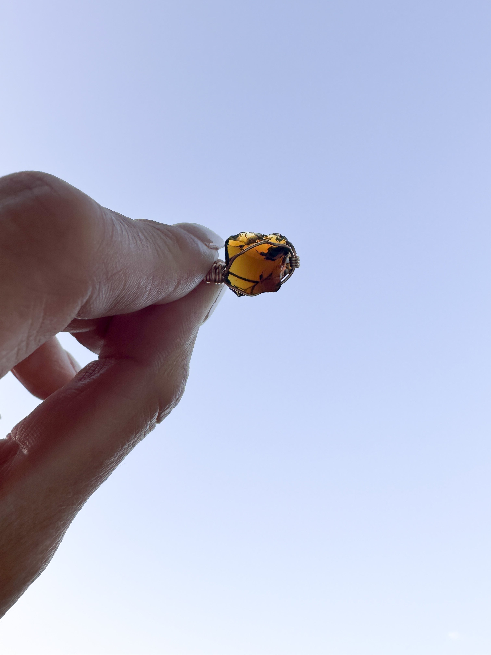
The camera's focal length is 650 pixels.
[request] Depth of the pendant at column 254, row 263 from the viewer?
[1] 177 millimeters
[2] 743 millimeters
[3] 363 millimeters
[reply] 1
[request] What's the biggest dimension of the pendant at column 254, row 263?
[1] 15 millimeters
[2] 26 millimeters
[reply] 2
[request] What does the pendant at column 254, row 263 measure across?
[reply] 17 millimeters
